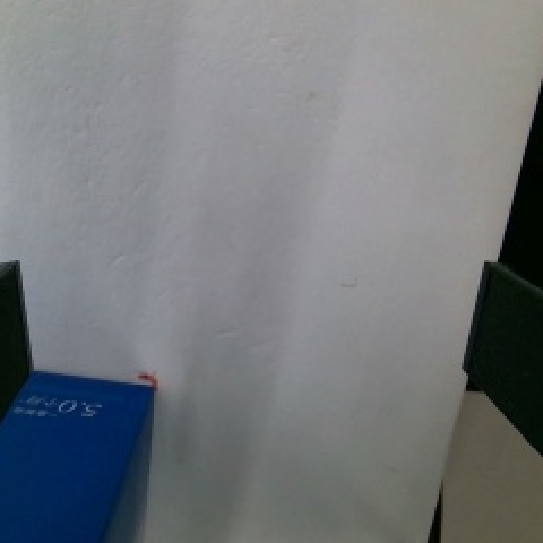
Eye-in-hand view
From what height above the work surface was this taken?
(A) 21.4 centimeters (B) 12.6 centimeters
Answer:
A
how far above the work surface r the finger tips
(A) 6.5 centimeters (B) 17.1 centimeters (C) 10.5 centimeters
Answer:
C
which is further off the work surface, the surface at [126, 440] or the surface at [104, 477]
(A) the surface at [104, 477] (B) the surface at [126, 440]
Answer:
A
